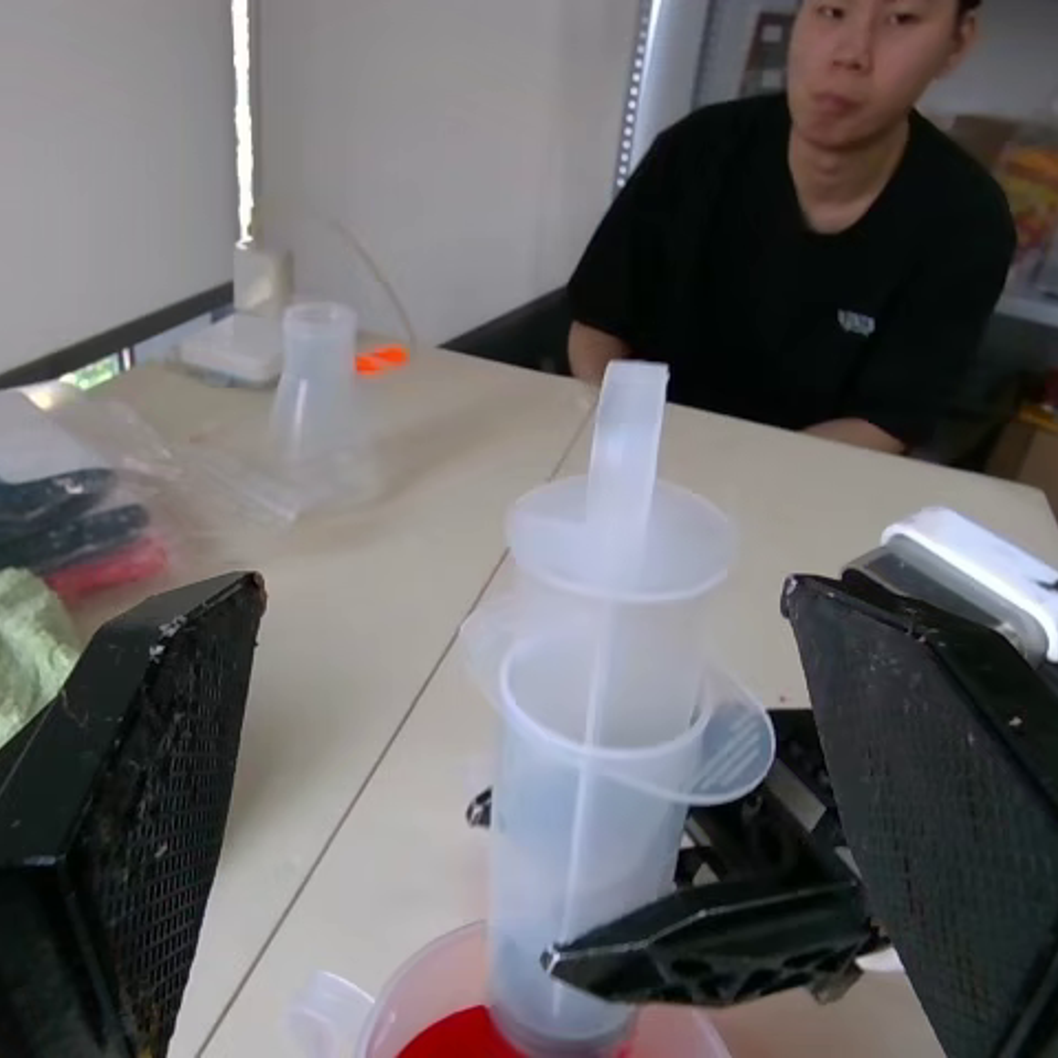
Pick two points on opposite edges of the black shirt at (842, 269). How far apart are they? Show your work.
Physical size ≈ 45.2 cm
Edge pixels: (606, 215), (995, 304)
Size in the image = √((995 − 606)² + (304 − 215)²) = 399 px
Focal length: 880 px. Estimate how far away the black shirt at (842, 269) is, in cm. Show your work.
Distance = focal length × physical size ÷ size in the image = 880 × 45.2 ÷ 399 = 99.7 cm
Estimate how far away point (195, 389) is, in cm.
74.6
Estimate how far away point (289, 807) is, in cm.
38.7
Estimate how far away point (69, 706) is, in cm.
6.8
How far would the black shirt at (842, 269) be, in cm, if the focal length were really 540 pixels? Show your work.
Distance = focal length × physical size ÷ size in the image = 540 × 45.2 ÷ 399 = 61.2 cm
